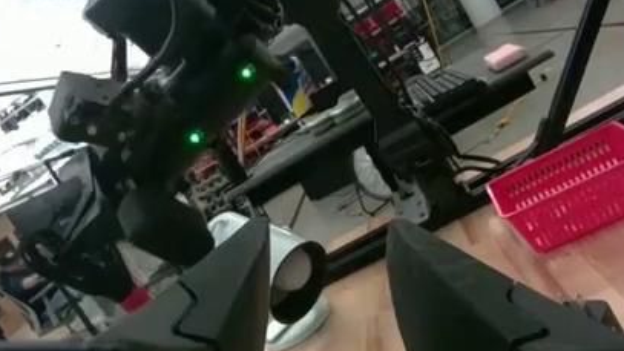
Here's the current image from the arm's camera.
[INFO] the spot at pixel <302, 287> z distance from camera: 68.3 centimetres
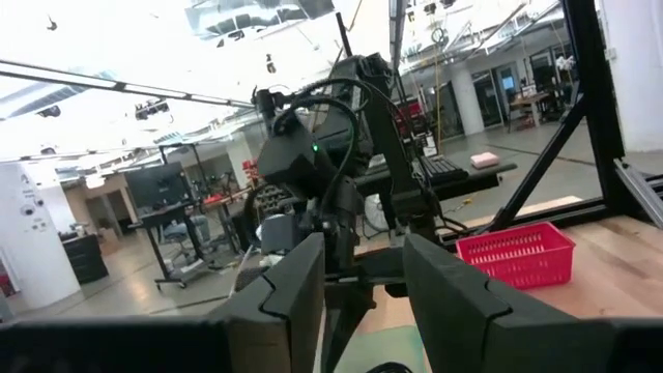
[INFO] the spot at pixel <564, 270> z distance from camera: 50.0 centimetres
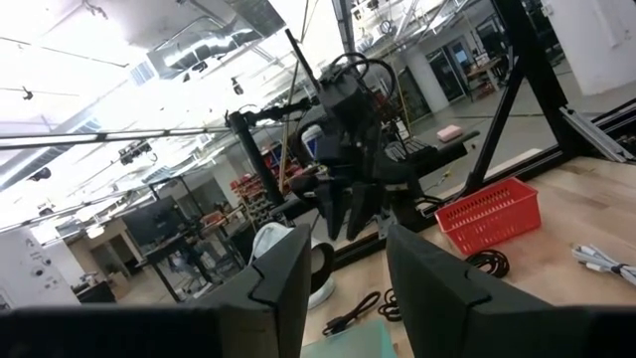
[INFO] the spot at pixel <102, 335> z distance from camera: 3.5 centimetres
